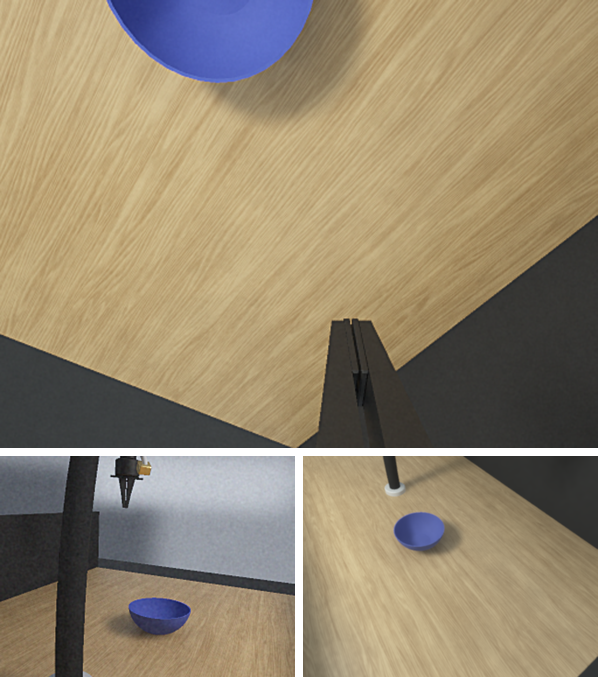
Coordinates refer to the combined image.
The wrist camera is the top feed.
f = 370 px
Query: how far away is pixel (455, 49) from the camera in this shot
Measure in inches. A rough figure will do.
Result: 15 inches.
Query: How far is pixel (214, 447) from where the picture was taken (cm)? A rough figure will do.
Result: 216 centimetres.
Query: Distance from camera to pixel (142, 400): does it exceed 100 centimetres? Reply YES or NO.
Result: YES.
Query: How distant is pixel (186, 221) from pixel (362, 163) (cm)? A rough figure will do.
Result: 23 centimetres.
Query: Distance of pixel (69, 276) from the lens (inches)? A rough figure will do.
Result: 20 inches.
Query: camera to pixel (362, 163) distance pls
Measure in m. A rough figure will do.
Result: 0.43 metres.
